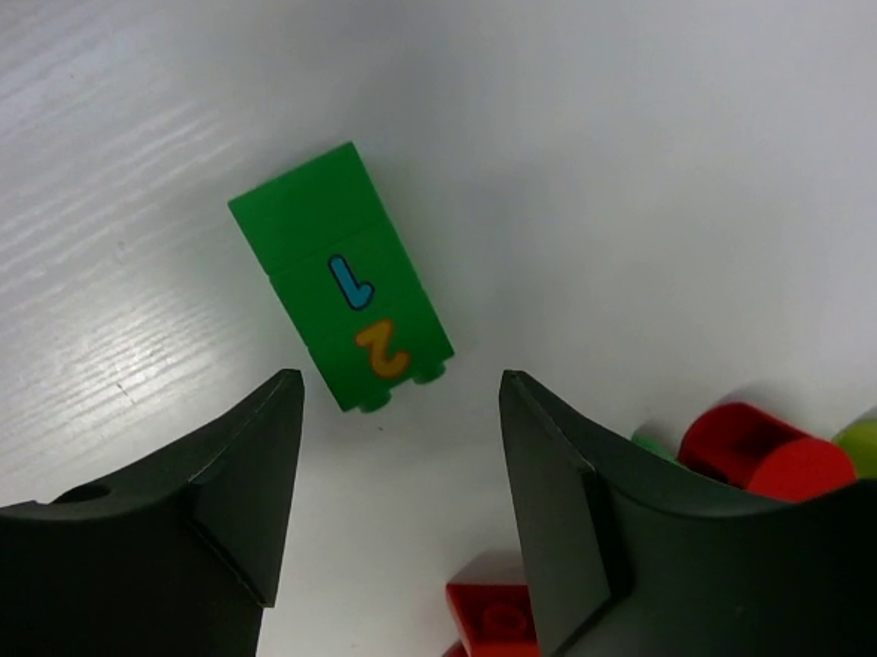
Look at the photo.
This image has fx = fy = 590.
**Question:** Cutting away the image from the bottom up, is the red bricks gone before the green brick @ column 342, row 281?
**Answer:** yes

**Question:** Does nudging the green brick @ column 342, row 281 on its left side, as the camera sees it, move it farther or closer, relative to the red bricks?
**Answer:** closer

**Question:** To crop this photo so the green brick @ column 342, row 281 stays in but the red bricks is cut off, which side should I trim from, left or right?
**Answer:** right

